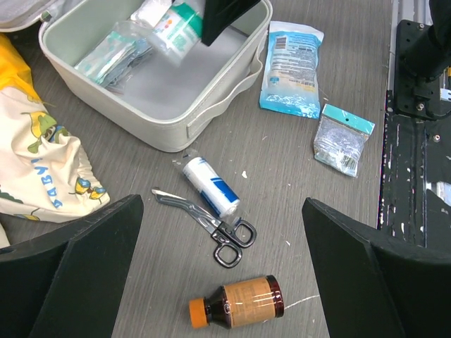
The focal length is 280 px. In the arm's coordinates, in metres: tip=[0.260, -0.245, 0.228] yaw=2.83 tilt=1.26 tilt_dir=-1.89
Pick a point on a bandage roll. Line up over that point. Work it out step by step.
Bandage roll: at (212, 186)
Where the gripper would land: (217, 246)
Error right in the picture ≈ -0.007 m
Error up in the picture ≈ 0.068 m
Picture right, in the arm's axes = (cos(yaw), sin(yaw)) = (cos(2.83), sin(2.83)) = (-0.952, 0.307)
Picture up, in the arm's axes = (-sin(yaw), cos(yaw)) = (-0.307, -0.952)
Move = error right * picture right + error up * picture up = -0.007 * (-0.952, 0.307) + 0.068 * (-0.307, -0.952) = (-0.014, -0.067) m
Target = tip + move = (0.260, -0.245) + (-0.014, -0.067) = (0.246, -0.312) m
Length of the move = sqrt((-0.014)^2 + (-0.067)^2) = 0.068 m
Already lined up (within 0.02 m)? 0.068 >= 0.02, so no
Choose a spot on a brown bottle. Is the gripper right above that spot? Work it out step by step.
Brown bottle: at (254, 301)
Where the gripper would land: (217, 246)
Error right in the picture ≈ 0.040 m
Error up in the picture ≈ -0.060 m
Picture right, in the arm's axes = (cos(yaw), sin(yaw)) = (cos(2.83), sin(2.83)) = (-0.952, 0.307)
Picture up, in the arm's axes = (-sin(yaw), cos(yaw)) = (-0.307, -0.952)
Move = error right * picture right + error up * picture up = 0.040 * (-0.952, 0.307) + (-0.060) * (-0.307, -0.952) = (-0.020, 0.069) m
Target = tip + move = (0.260, -0.245) + (-0.020, 0.069) = (0.240, -0.176) m
Length of the move = sqrt((-0.020)^2 + 0.069^2) = 0.072 m
Lined up (within 0.02 m)? 0.072 >= 0.02, so no
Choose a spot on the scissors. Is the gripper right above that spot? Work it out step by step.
Scissors: at (220, 230)
Where the gripper would land: (217, 246)
Error right in the picture ≈ 0.003 m
Error up in the picture ≈ 0.019 m
Picture right, in the arm's axes = (cos(yaw), sin(yaw)) = (cos(2.83), sin(2.83)) = (-0.952, 0.307)
Picture up, in the arm's axes = (-sin(yaw), cos(yaw)) = (-0.307, -0.952)
Move = error right * picture right + error up * picture up = 0.003 * (-0.952, 0.307) + 0.019 * (-0.307, -0.952) = (-0.009, -0.017) m
Target = tip + move = (0.260, -0.245) + (-0.009, -0.017) = (0.251, -0.262) m
Length of the move = sqrt((-0.009)^2 + (-0.017)^2) = 0.019 m
Lined up (within 0.02 m)? 0.019 < 0.02, so yes
